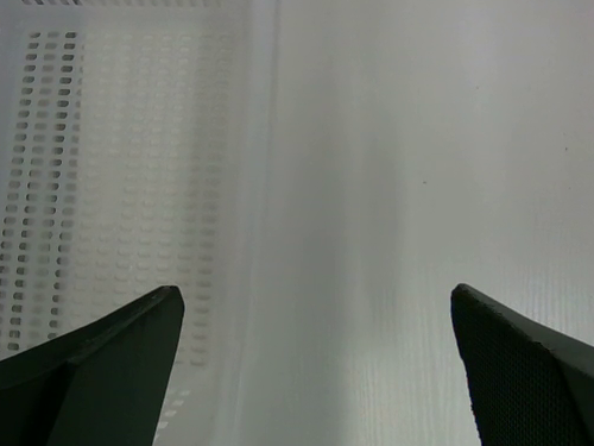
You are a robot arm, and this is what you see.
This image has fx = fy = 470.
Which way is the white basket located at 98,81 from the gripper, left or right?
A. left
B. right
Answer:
A
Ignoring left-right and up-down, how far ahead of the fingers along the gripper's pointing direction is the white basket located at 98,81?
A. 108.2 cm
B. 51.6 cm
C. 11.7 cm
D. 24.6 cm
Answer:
D
